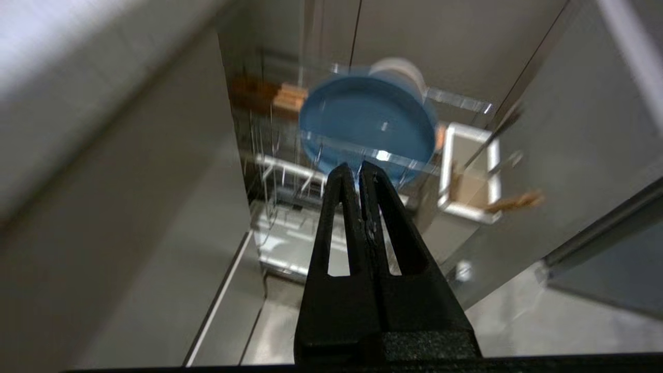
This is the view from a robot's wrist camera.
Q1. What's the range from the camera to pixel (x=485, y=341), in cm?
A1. ~87.3 centimetres

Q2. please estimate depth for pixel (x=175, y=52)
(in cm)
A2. ~24.9 centimetres

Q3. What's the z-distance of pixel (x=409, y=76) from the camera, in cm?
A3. ~53.8 centimetres

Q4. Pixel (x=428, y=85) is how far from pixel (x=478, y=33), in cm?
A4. ~13.1 centimetres

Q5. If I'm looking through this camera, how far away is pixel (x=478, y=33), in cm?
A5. ~57.0 centimetres

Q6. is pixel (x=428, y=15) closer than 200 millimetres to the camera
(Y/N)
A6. N

